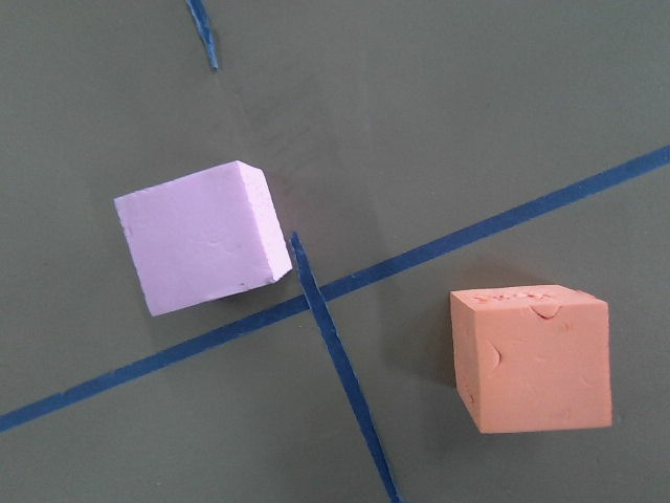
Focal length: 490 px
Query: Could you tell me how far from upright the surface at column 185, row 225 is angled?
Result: Approximately 89 degrees
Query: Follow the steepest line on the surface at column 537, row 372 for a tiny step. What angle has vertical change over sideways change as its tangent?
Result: Approximately 3 degrees
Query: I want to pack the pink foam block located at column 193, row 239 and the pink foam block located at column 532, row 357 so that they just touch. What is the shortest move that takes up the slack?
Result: Approximately 9 cm
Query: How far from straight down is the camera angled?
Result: Approximately 5 degrees
